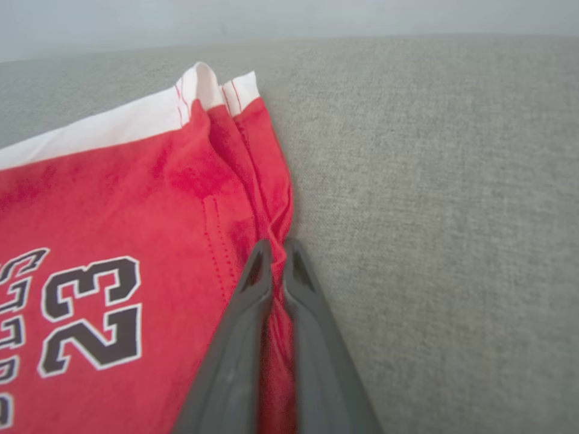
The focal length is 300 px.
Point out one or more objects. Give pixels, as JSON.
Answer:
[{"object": "red cloth", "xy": [114, 240]}]

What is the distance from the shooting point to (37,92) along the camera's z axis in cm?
20.7

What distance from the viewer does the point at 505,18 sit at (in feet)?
0.83

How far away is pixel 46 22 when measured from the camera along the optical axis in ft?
1.34

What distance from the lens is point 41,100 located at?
0.20 metres

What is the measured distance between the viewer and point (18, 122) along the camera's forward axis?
0.611 feet

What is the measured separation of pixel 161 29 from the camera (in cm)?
36.7

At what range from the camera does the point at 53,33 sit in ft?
1.38

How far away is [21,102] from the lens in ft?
0.67
